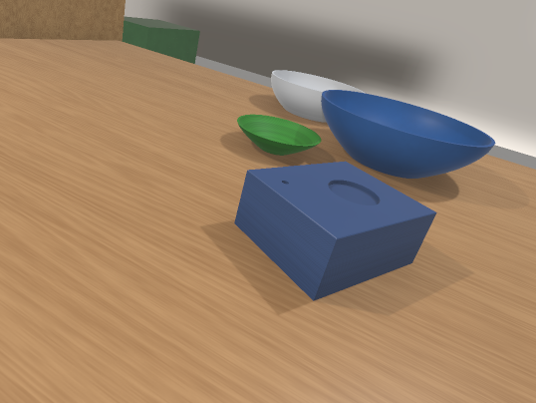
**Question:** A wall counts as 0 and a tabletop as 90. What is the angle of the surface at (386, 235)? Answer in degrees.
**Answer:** 0

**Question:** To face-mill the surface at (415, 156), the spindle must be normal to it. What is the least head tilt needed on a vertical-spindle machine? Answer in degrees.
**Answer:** 57

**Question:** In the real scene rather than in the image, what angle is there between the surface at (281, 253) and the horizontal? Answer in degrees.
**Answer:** 90

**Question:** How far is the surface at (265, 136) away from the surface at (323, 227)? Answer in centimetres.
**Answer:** 29

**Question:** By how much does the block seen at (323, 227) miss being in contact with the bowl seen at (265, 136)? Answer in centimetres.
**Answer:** 9

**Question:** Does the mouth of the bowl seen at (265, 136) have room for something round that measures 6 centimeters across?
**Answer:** Yes

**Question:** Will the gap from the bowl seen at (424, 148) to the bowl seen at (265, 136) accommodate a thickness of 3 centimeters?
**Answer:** No

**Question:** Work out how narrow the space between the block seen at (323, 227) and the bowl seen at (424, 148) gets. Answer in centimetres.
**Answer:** 10

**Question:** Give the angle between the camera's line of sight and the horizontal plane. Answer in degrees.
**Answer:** 27

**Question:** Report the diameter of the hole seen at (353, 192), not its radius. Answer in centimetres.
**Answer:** 4

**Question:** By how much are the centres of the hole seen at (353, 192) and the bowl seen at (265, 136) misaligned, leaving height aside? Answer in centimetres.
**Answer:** 20

